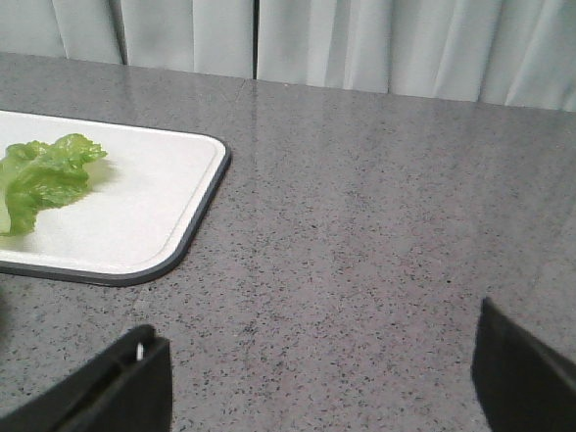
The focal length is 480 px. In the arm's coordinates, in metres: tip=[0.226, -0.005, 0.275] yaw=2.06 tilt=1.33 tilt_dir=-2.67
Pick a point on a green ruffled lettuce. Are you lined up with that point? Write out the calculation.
Green ruffled lettuce: at (44, 178)
Going straight down, the gripper lands: below the picture
Offset right in the picture ~ -0.230 m
Offset up in the picture ~ 0.296 m
Picture right, in the arm's axes = (cos(yaw), sin(yaw)) = (cos(2.06), sin(2.06)) = (-0.470, 0.883)
Picture up, in the arm's axes = (-sin(yaw), cos(yaw)) = (-0.883, -0.470)
Move = offset right * picture right + offset up * picture up = -0.230 * (-0.470, 0.883) + 0.296 * (-0.883, -0.470) = (-0.153, -0.342) m
New position = tip + move = (0.226, -0.005) + (-0.153, -0.342) = (0.073, -0.347) m
Distance to move = sqrt((-0.153)**2 + (-0.342)**2) = 0.375 m
Lined up (within 0.02 m)? 0.375 >= 0.02, so no
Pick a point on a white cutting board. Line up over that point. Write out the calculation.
White cutting board: at (128, 220)
Going straight down, the gripper lands: below the picture
Offset right in the picture ~ -0.152 m
Offset up in the picture ~ 0.264 m
Picture right, in the arm's axes = (cos(yaw), sin(yaw)) = (cos(2.06), sin(2.06)) = (-0.470, 0.883)
Picture up, in the arm's axes = (-sin(yaw), cos(yaw)) = (-0.883, -0.470)
Move = offset right * picture right + offset up * picture up = -0.152 * (-0.470, 0.883) + 0.264 * (-0.883, -0.470) = (-0.162, -0.258) m
New position = tip + move = (0.226, -0.005) + (-0.162, -0.258) = (0.064, -0.263) m
Distance to move = sqrt((-0.162)**2 + (-0.258)**2) = 0.305 m
Already lined up (within 0.02 m)? 0.305 >= 0.02, so no
